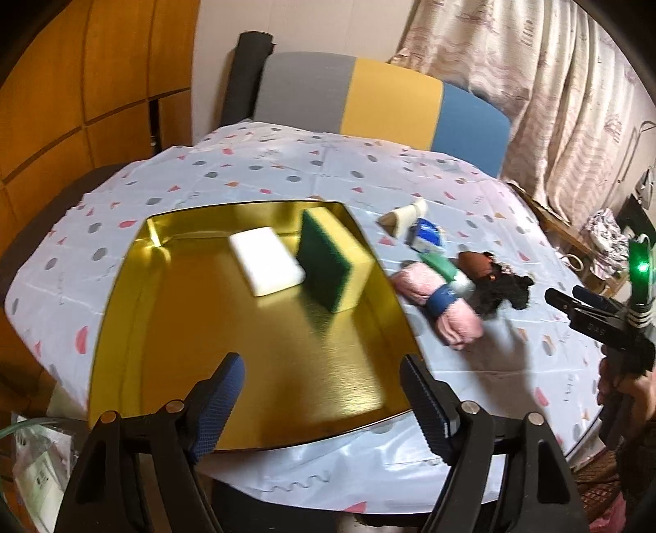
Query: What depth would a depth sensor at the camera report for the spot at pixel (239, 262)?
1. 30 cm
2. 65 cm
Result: 1
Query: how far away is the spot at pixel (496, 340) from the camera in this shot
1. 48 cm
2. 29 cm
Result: 2
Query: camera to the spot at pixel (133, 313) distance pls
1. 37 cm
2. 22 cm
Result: 2
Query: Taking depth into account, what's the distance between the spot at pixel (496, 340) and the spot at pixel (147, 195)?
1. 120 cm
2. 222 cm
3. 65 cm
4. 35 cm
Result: 3
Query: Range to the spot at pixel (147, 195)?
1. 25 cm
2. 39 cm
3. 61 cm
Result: 2
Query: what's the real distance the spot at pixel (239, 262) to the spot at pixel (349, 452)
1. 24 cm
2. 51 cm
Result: 1
